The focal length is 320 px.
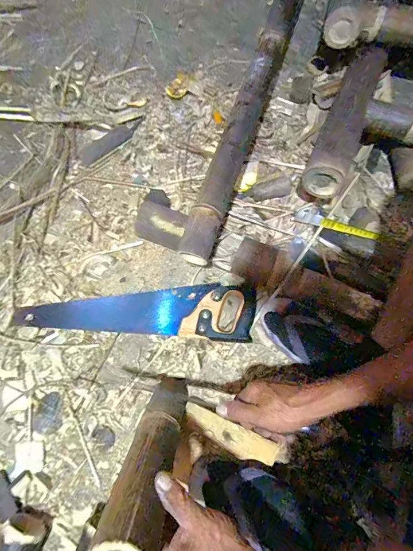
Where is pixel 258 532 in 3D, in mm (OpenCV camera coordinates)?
(70, 347, 434)

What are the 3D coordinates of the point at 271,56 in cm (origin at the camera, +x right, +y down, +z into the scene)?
(13.5, -45.3, 66.6)

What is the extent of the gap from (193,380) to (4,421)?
33.3 centimetres

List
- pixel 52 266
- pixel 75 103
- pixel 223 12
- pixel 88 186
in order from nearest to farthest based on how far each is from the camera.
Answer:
pixel 52 266 < pixel 88 186 < pixel 75 103 < pixel 223 12

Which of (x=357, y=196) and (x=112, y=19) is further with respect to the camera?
(x=112, y=19)

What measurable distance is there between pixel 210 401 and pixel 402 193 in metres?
0.596

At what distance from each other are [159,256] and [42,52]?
2.205 ft

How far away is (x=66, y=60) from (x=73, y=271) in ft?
1.936

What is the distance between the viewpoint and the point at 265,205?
701 millimetres

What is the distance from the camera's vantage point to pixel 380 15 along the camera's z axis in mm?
661

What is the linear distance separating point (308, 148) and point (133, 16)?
23.86 inches

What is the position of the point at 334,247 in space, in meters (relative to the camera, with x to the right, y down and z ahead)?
(0.266, -0.059, 0.667)

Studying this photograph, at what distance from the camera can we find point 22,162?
29.31 inches

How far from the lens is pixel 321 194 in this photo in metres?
0.617

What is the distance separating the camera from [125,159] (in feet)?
2.464

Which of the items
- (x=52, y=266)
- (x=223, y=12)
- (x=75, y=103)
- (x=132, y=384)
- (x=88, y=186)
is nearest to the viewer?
(x=132, y=384)

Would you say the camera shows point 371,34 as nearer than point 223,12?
Yes

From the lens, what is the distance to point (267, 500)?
45.4 centimetres

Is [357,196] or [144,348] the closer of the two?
[144,348]

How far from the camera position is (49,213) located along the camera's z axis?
2.288 feet

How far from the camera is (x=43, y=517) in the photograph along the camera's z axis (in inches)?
20.39

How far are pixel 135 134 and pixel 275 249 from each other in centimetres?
43.9

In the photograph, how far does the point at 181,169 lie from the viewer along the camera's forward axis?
735mm
